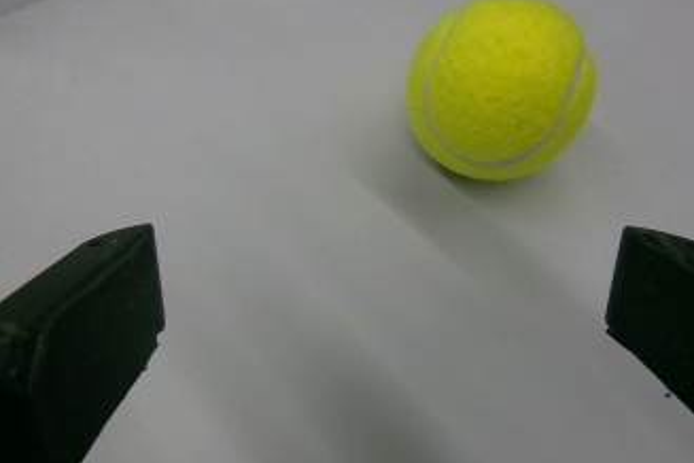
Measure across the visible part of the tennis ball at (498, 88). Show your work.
Actual size: about 6.2 cm
Edges: (408, 88), (595, 88)
Apparent size = 595 - 408 = 187 px
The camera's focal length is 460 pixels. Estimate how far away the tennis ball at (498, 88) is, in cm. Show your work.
Distance from the camera = focal length * actual size / apparent size = 460 * 6.2 / 187 = 15.3 cm
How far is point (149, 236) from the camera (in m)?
0.083
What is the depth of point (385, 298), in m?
0.169
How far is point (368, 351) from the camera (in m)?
0.159
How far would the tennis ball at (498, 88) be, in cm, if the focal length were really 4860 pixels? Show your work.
Distance from the camera = focal length * actual size / apparent size = 4860 * 6.2 / 187 = 161.1 cm
